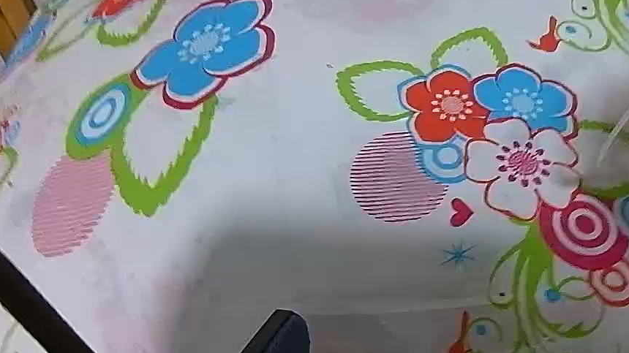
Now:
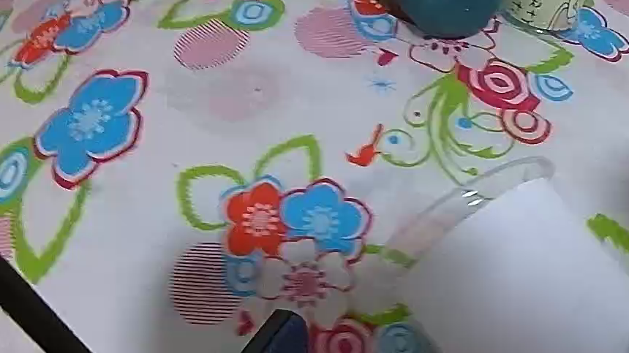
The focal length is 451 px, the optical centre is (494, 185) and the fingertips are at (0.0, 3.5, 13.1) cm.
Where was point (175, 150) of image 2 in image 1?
[325, 52]
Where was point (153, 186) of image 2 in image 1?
[305, 88]
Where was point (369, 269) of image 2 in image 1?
[587, 144]
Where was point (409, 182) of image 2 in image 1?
[601, 65]
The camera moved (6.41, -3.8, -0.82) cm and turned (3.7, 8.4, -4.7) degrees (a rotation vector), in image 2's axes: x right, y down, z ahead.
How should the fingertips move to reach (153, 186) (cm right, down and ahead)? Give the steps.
Match in image 1: (305, 88)
Lens distortion: too large to triangulate
Depth by eye ≈ 17.3 cm
Right of the camera ≈ -16.6 cm
Down from the camera ≈ 0.0 cm
From the fingertips = (right, down, depth) - fingertips = (-16.6, 0.0, 17.3) - (0.0, 3.5, 13.1) = (-16.6, -3.5, 4.2) cm
Between the fingers? no
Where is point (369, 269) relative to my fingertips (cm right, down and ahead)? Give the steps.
Match in image 1: (587, 144)
Lens distortion: small
Without the rotation = (587, 144) rotated by (-3.7, -8.4, 4.7) degrees = (521, 179)
Shift in x = 521 - 369 = 152 px
Pixels from centre = 521 - 494 = 27 px
Depth = (focal length × move right - pixels from centre × move ahead) / shift = (451 × 6.41 - 27 × (-0.82)) / 152 = (2890.91 - (-22.14)) / 152 = 2913.05 / 152 = 19.2 cm
Right of the camera ≈ -5.5 cm
Down from the camera ≈ 3.7 cm
From the fingertips = (right, down, depth) - fingertips = (-5.5, 3.7, 19.2) - (0.0, 3.5, 13.1) = (-5.5, 0.2, 6.1) cm
Between the fingers? no
